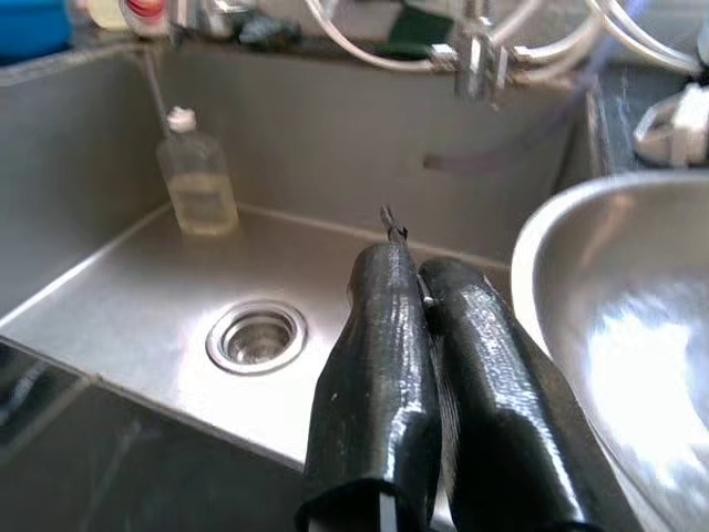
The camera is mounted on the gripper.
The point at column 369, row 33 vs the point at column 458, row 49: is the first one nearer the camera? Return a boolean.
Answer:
False
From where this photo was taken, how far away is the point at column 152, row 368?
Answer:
About 17.3 in.
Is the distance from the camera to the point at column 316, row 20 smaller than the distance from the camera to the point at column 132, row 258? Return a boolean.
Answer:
True
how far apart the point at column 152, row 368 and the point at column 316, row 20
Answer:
About 15.1 in.
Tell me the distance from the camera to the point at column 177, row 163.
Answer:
About 21.9 in.
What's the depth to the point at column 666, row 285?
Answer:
About 6.3 in.
